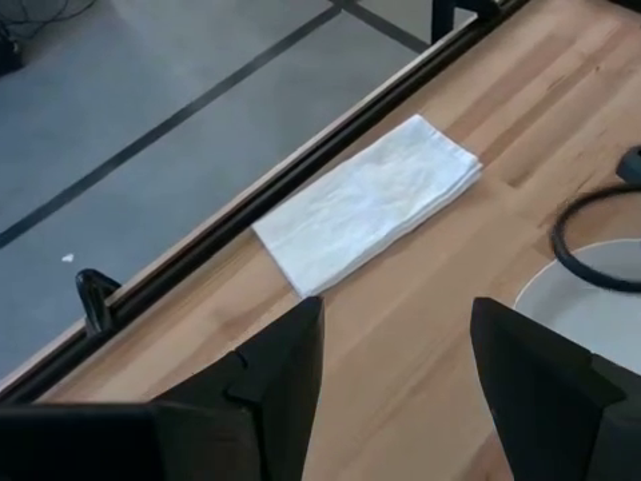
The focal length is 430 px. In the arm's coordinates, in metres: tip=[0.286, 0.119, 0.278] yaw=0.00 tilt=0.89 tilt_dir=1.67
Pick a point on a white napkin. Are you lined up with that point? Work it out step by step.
White napkin: pixel (335, 225)
Spot straight below the gripper: (426, 446)
Gap right in the image ≈ -0.080 m
Gap up in the image ≈ 0.217 m
Image right, in the arm's axes = (cos(yaw), sin(yaw)) = (cos(0.00), sin(0.00)) = (1.000, 0.000)
Image up, in the arm's axes = (-sin(yaw), cos(yaw)) = (0.000, 1.000)
Move = gap right · image right + gap up · image up = -0.080 · (1.000, 0.000) + 0.217 · (0.000, 1.000) = (-0.080, 0.217) m
Goal = tip + move = (0.286, 0.119) + (-0.080, 0.217) = (0.206, 0.336) m
Distance to move = √((-0.080)² + 0.217²) = 0.231 m
Lined up (within 0.02 m)? 0.231 ≥ 0.02, so no
